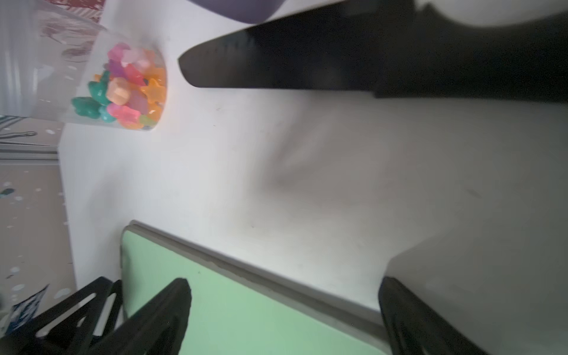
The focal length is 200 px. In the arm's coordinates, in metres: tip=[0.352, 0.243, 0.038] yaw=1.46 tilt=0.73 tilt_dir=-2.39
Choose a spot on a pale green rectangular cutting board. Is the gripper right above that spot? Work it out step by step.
Pale green rectangular cutting board: at (239, 323)
Spot straight below the gripper: (310, 267)
Gap right in the image ≈ -0.057 m
Gap up in the image ≈ -0.054 m
Image right, in the arm's axes = (cos(yaw), sin(yaw)) = (cos(1.46), sin(1.46)) = (0.111, 0.994)
Image up, in the arm's axes = (-sin(yaw), cos(yaw)) = (-0.994, 0.111)
Move = gap right × image right + gap up × image up = -0.057 × (0.111, 0.994) + (-0.054) × (-0.994, 0.111) = (0.047, -0.063) m
Target = tip + move = (0.352, 0.243) + (0.047, -0.063) = (0.399, 0.180) m
Distance to move = √(0.047² + (-0.063)²) = 0.079 m
Lined up (within 0.02 m)? 0.079 ≥ 0.02, so no
